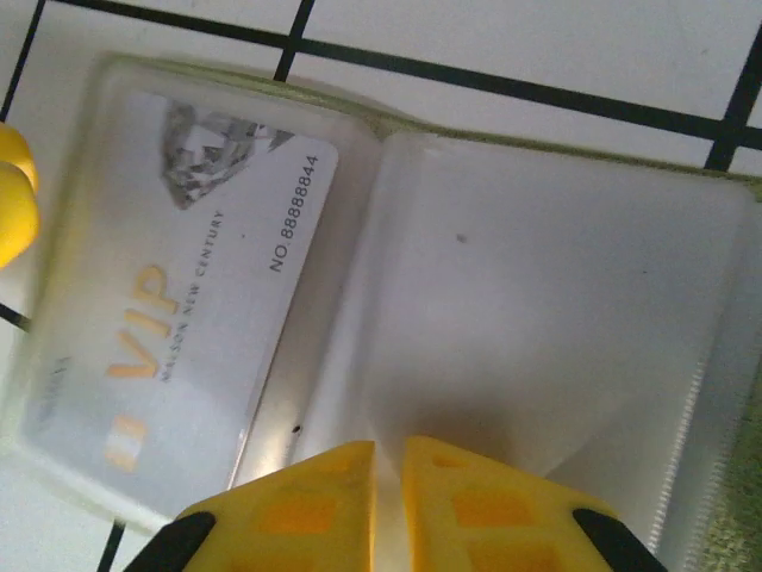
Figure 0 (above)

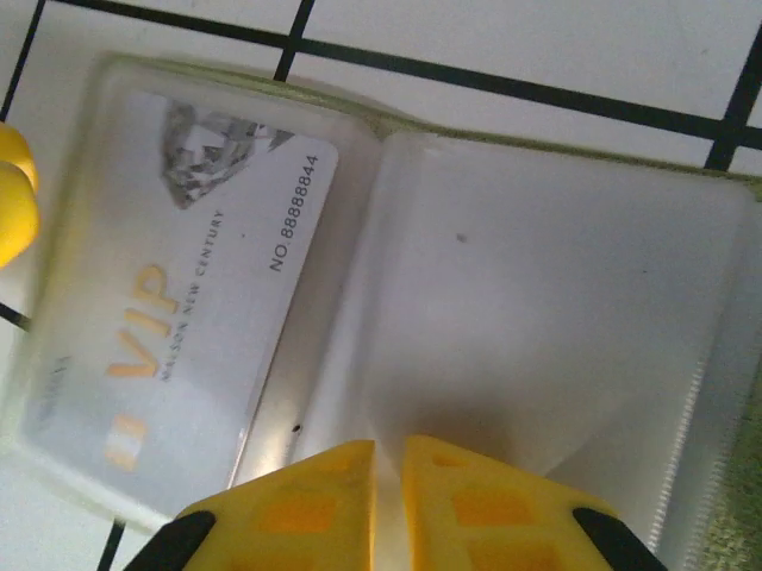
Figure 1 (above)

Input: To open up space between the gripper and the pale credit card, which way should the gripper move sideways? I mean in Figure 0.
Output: right
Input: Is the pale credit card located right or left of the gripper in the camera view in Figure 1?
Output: left
